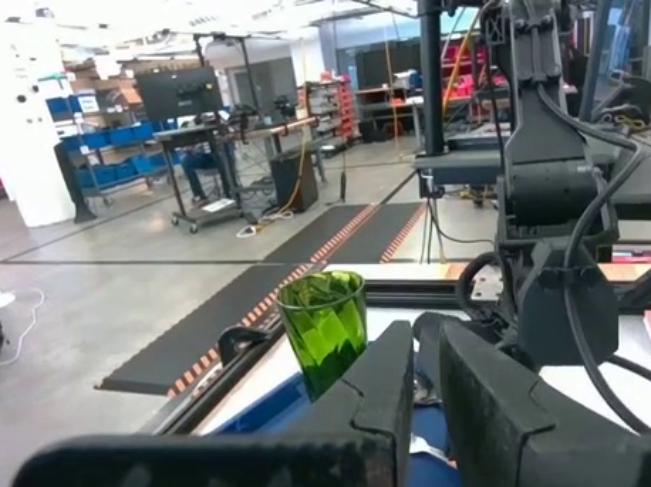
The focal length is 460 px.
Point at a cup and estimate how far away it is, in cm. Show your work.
Location: (337, 303)
Opposite edges: (291, 344), (365, 319)
Size in the image = sqrt((365 - 291)^2 + (344 - 319)^2) = 78 px
Actual size: about 8.2 cm
Distance = focal length * actual size / size in the image = 460 * 8.2 / 78 = 48.4 cm
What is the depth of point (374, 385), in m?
0.071
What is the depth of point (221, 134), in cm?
455.6
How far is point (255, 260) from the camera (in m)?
3.581
